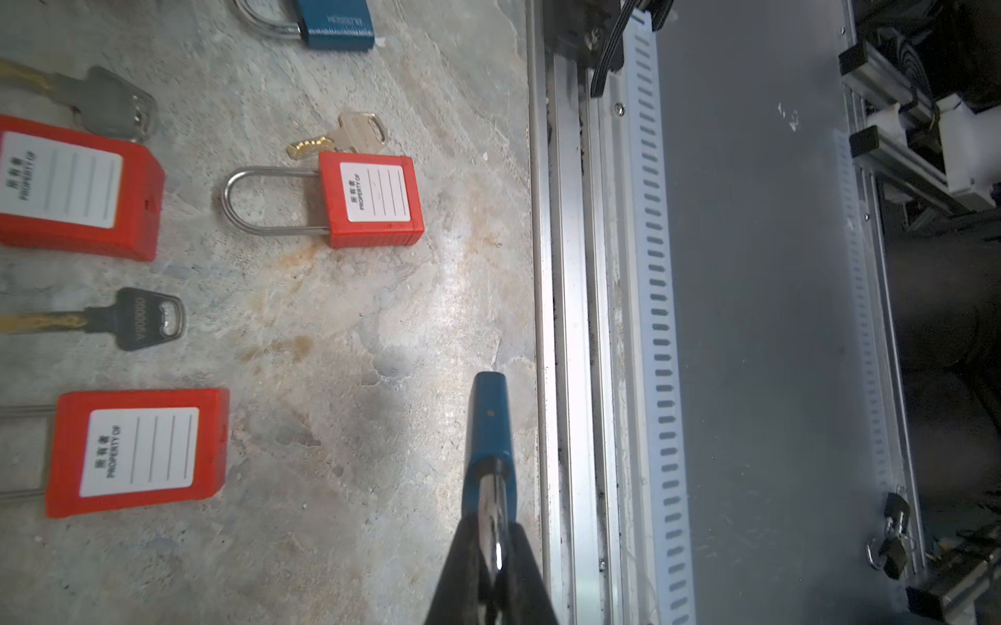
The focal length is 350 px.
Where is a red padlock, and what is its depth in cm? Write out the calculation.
Position in the image: (81, 191)
Edges: (70, 250), (84, 133)
Size in pixels = √((84 - 70)² + (250 - 133)²) = 118 px
True size ≈ 4.1 cm
Depth = focal length × true size / size in pixels = 350 × 4.1 / 118 = 12.2 cm
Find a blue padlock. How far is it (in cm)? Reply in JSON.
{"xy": [335, 22], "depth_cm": 18.0}
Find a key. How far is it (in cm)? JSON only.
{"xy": [144, 317], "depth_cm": 14.4}
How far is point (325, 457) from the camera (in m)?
0.169
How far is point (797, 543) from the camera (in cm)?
32.7
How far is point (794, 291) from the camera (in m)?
0.369
